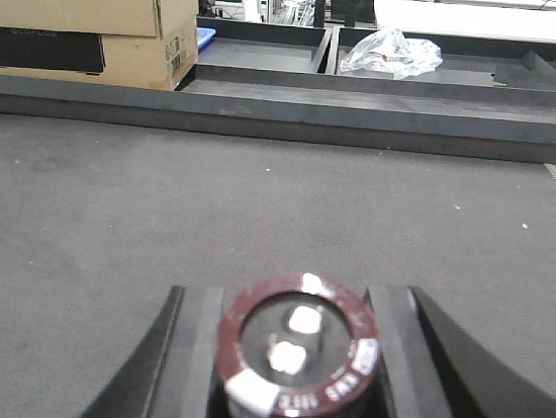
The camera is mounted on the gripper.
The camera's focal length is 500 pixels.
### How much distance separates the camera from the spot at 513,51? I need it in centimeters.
Approx. 173.9 cm

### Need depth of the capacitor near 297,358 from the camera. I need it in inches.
Approx. 3.5 in

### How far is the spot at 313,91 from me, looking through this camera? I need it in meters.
Approx. 1.150 m

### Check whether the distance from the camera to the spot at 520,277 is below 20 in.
No

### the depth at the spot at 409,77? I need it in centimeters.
Approx. 146.9 cm

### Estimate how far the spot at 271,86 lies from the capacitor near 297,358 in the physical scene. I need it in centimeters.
Approx. 113.1 cm

